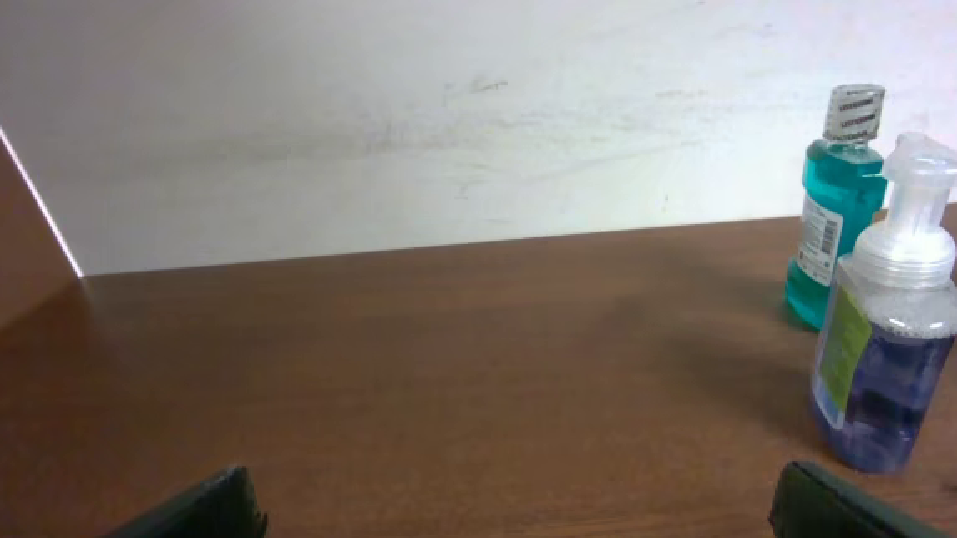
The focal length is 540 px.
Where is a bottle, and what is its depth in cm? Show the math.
Location: (894, 318)
Edges: (856, 469), (935, 142)
Size in the image = √((935 − 856)² + (469 − 142)²) = 336 px
Physical size ≈ 17.7 cm
Depth = focal length × physical size ÷ size in the image = 540 × 17.7 ÷ 336 = 28.4 cm
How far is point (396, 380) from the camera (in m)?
0.417
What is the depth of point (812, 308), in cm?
42.1
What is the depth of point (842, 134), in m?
0.366
